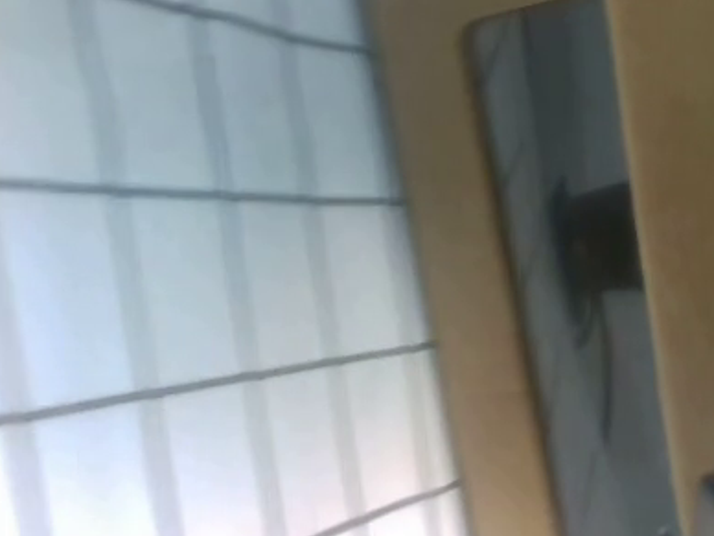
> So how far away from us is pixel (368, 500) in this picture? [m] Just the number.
0.337
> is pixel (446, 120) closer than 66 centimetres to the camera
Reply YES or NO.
YES
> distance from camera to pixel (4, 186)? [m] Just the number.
0.242
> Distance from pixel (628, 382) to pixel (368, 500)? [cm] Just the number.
9.1
